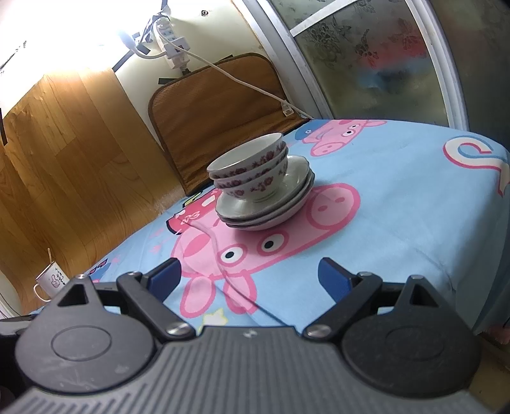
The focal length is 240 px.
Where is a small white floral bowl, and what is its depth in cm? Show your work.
Position in the image: (241, 178)
Edges: (217, 188), (288, 152)
Span in pixels = √((288 - 217)² + (188 - 152)²) = 80 px
True span ≈ 8.0 cm
Depth = focal length · true span / span in pixels = 240 · 8.0 / 80 = 24.0 cm
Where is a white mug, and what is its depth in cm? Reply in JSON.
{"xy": [52, 279], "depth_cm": 43.0}
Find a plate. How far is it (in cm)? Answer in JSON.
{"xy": [229, 207], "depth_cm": 26.0}
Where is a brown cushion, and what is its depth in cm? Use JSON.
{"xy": [202, 114], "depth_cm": 57.1}
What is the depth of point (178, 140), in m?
0.57
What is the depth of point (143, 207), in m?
0.60
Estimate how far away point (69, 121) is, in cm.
46.5
